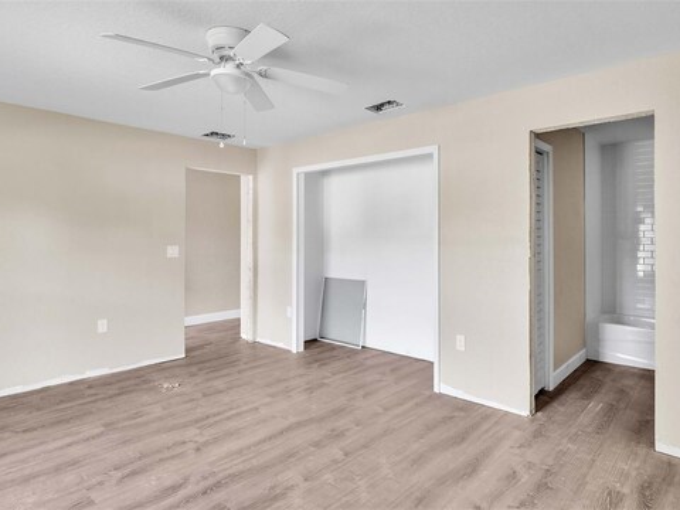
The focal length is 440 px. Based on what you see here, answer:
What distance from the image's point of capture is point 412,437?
9.42 ft

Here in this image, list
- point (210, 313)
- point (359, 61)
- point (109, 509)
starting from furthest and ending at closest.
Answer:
point (210, 313) → point (359, 61) → point (109, 509)

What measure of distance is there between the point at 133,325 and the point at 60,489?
229 cm

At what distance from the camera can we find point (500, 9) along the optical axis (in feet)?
6.66

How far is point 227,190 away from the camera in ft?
23.3

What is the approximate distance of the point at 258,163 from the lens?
5.56m

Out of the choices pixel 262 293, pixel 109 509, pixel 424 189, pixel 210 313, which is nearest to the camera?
pixel 109 509

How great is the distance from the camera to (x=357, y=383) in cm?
394

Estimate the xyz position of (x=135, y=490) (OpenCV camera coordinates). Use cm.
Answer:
(-104, 121, 233)

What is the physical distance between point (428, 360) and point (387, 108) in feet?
8.34

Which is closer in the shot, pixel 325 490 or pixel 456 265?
pixel 325 490

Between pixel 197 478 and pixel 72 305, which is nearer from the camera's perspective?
pixel 197 478

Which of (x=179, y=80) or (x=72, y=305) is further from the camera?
(x=72, y=305)

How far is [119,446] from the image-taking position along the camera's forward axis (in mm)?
2833

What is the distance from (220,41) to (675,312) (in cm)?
294

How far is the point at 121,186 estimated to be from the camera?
4.42 m

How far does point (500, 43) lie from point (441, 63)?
39 cm

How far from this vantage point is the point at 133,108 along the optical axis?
12.4 ft

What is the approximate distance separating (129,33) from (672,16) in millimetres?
2703

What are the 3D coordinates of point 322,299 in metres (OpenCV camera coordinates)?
(-0.21, 0.56, 5.61)

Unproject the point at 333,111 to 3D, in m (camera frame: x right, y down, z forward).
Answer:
(-0.05, -1.22, 3.77)

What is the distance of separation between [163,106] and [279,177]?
1.72m

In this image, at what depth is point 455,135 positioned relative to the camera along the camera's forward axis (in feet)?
11.6
